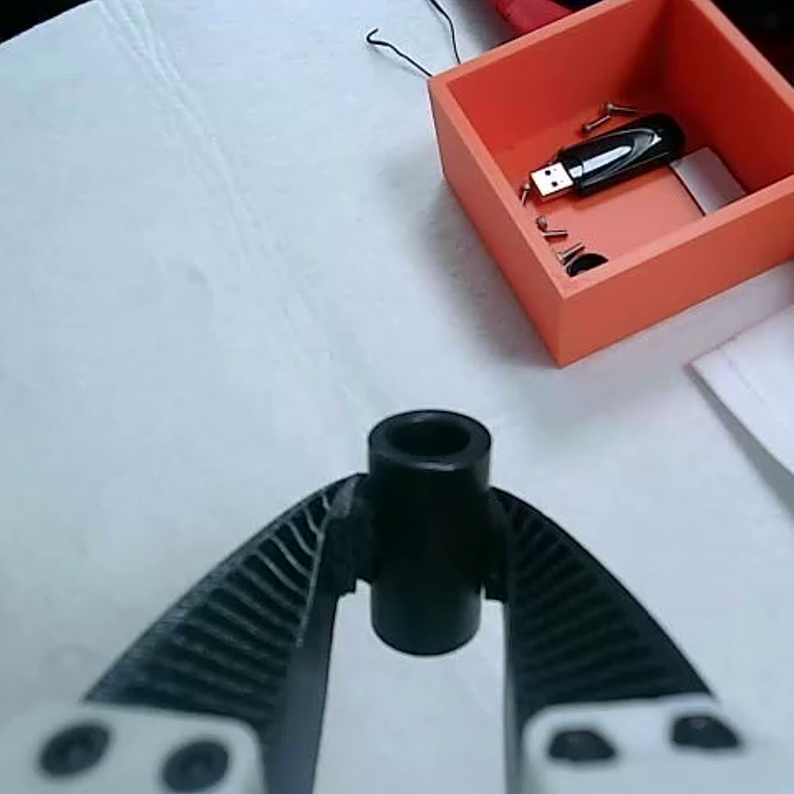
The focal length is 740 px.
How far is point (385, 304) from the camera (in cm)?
28.5
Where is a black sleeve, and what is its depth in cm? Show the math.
Location: (428, 537)
Opposite edges: (432, 410), (432, 655)
Size in pixels = 655 - 410 = 245 px
Real size ≈ 4.5 cm
Depth = focal length · real size / size in pixels = 740 · 4.5 / 245 = 13.6 cm
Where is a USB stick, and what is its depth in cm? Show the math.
Location: (612, 156)
Opposite edges: (592, 139), (610, 185)
Size in pixels = √((610 - 592)² + (185 - 139)²) = 49 px
Real size ≈ 1.9 cm
Depth = focal length · real size / size in pixels = 740 · 1.9 / 49 = 28.7 cm
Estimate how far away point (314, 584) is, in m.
0.107
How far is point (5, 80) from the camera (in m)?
0.359
